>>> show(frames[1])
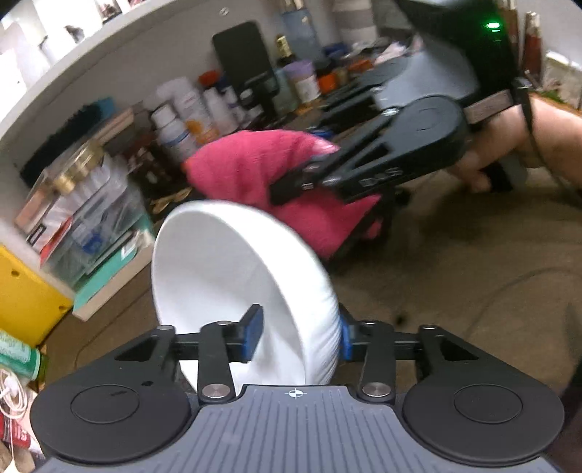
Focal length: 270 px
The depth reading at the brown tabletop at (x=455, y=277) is 168 mm.
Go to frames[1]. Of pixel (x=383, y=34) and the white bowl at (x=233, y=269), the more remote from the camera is pixel (x=383, y=34).
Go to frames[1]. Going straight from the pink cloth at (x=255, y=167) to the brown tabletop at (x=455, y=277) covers 157 mm.
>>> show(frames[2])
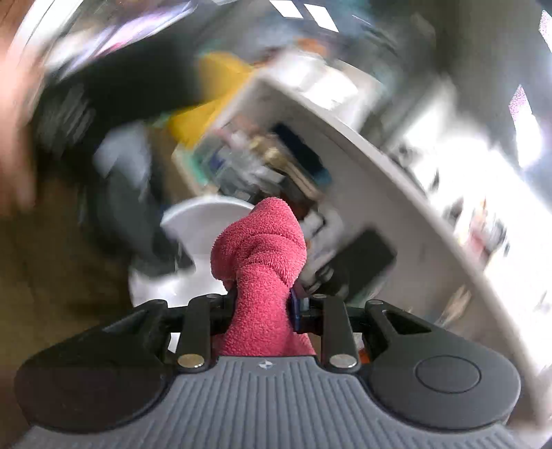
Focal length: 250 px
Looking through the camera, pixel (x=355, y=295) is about 401 mm away.
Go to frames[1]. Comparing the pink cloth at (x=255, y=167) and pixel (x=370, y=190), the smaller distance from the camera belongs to pixel (x=370, y=190).
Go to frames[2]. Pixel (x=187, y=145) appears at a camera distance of 602 mm.
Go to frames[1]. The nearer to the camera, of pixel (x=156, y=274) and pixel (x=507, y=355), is pixel (x=507, y=355).
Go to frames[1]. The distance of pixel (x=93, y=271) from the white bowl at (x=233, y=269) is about 236 mm.
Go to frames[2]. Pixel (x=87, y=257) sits 226 mm from the camera.
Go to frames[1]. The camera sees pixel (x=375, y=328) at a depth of 98 mm.
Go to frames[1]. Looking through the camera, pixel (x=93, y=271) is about 272 mm away.
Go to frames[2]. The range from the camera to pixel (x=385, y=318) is 77 mm.
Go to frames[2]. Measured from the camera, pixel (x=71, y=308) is 176 mm away.
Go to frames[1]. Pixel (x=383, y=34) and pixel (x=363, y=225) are 508 mm apart.
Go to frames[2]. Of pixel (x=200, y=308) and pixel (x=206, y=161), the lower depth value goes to pixel (x=200, y=308).
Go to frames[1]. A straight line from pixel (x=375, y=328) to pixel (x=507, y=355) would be 113 mm long.
